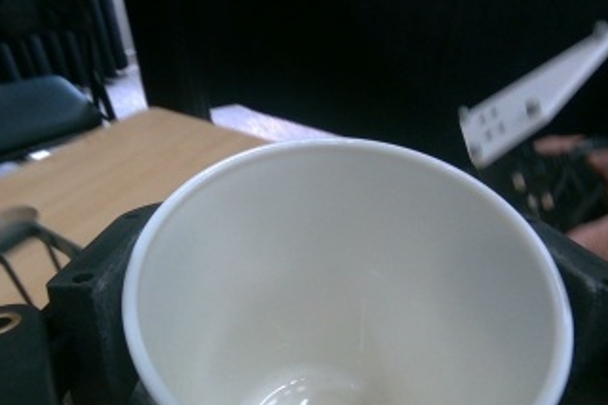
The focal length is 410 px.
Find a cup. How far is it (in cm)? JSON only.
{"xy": [348, 293], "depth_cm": 11.0}
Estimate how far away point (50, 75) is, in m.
1.93
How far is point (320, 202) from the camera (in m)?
0.09
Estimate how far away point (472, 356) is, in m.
0.08
